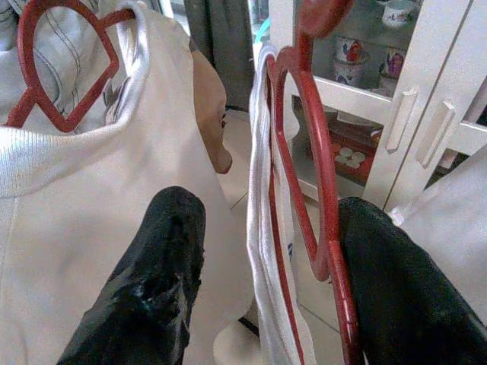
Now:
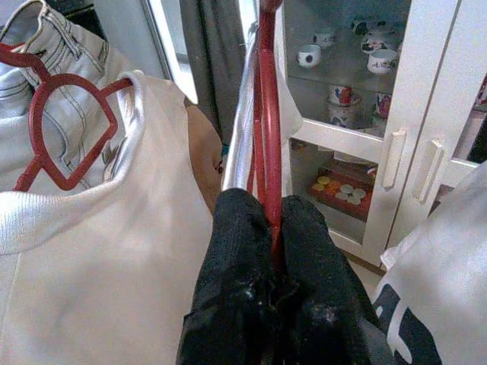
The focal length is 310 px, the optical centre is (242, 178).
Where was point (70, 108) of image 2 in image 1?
[62, 47]
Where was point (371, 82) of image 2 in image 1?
[384, 36]
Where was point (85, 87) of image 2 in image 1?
[82, 14]
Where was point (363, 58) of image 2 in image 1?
[378, 10]
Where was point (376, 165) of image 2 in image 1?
[381, 127]
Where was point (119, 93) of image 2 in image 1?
[119, 26]
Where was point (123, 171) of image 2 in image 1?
[127, 114]
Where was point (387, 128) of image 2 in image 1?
[397, 88]
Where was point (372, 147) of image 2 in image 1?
[379, 107]
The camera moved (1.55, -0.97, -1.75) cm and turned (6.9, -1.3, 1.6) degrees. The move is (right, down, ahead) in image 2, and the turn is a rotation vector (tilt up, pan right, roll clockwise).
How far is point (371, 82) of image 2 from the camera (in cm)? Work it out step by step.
Same point in image 1: (384, 36)
Lens distortion: small
With the camera's turn undone = (384, 36) rotated by (-6.9, 1.3, -1.6) degrees = (382, 74)
Shift in x = 382 - 371 = 11 px
Pixels from centre = 382 - 242 = 140 px
Depth = (focal length · move right - pixels from centre · move ahead) / shift = (310 · 1.55 - 140 · (-1.75)) / 11 = (480.5 - (-245)) / 11 = 725.5 / 11 = 66.0 cm
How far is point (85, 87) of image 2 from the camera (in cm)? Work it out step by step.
Same point in image 1: (82, 14)
Lens distortion: small
With the camera's turn undone = (82, 14) rotated by (-6.9, 1.3, -1.6) degrees = (95, 65)
Shift in y = 65 - 87 = -22 px
Pixels from centre = 65 - 178 = -113 px
Depth = (focal length · move down - pixels from centre · move ahead) / shift = (310 · (-0.97) - (-113) · (-1.75)) / (-22) = (-300.7 - 197.75) / (-22) = -498.45 / (-22) = 22.7 cm
